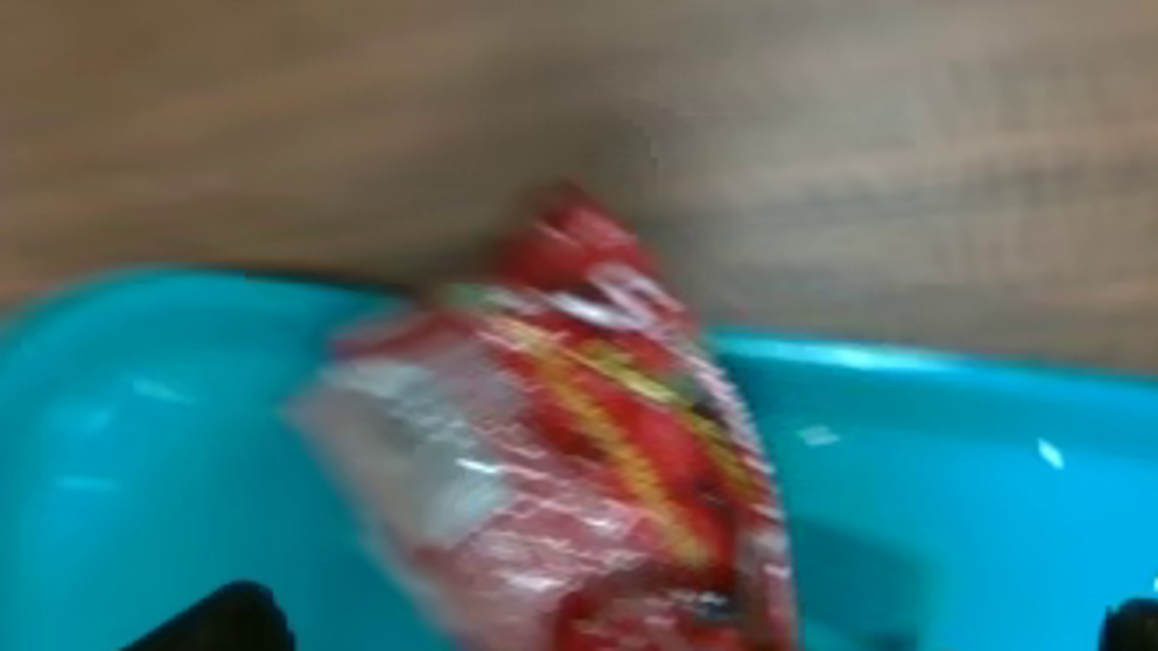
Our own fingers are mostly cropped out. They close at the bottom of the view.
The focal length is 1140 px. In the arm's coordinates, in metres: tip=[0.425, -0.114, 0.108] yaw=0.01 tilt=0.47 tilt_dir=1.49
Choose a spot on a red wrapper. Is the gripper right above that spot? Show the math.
Red wrapper: pixel (540, 449)
Spot straight below the gripper: (665, 460)
Error right in the image ≈ -0.020 m
Error up in the image ≈ 0.002 m
Image right, in the arm's axes = (cos(yaw), sin(yaw)) = (cos(0.01), sin(0.01)) = (1.000, 0.010)
Image up, in the arm's axes = (-sin(yaw), cos(yaw)) = (-0.010, 1.000)
Move = error right * image right + error up * image up = -0.020 * (1.000, 0.010) + 0.002 * (-0.010, 1.000) = (-0.020, 0.002) m
New position = tip + move = (0.425, -0.114) + (-0.020, 0.002) = (0.405, -0.112) m
Length of the move = sqrt((-0.020)^2 + 0.002^2) = 0.02010 m
Lined up (within 0.02 m)? 0.02010 >= 0.02, so no
